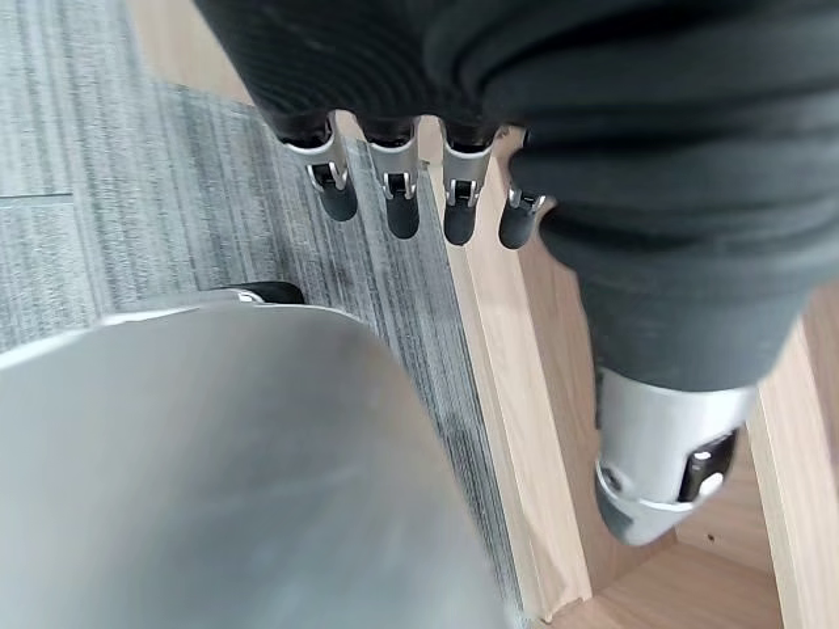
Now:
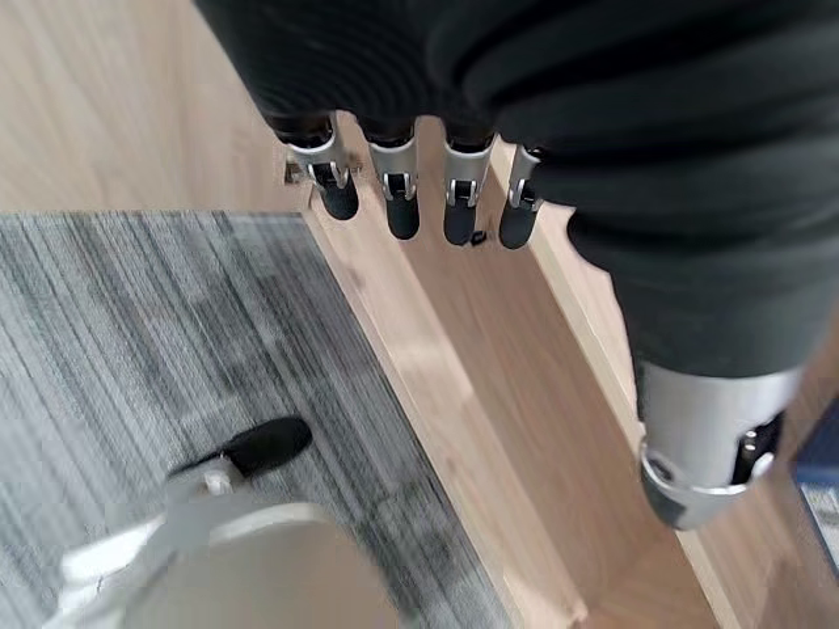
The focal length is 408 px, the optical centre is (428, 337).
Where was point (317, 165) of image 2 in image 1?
on the gripper
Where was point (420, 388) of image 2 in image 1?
[495, 346]
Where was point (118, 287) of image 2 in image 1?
[271, 185]
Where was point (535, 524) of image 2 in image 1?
[565, 497]
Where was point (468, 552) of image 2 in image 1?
[495, 509]
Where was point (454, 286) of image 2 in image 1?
[544, 267]
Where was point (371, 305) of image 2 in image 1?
[473, 262]
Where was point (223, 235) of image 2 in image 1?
[363, 167]
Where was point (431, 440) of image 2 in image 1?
[493, 395]
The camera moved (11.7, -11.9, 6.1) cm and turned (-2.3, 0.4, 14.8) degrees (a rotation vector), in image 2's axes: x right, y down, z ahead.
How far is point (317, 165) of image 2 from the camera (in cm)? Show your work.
Same point in image 1: it moves with the camera, so can't triangulate
Depth ≈ 13.8 cm
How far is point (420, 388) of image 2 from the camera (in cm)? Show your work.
Same point in image 1: (495, 346)
Lens distortion: small
Without the rotation = (495, 346) rotated by (2.3, -0.4, -14.8) degrees = (490, 313)
Parallax in y = 313 − 388 = -75 px
Pixels from centre = 313 − 337 = -24 px
Depth = (focal length × move down − pixels from centre × move ahead) ÷ parallax = (408 × (-11.9) − (-24) × 6.1) ÷ (-75) = (-4855.2 − (-146.4)) ÷ (-75) = -4708.8 ÷ (-75) = 62.8 cm
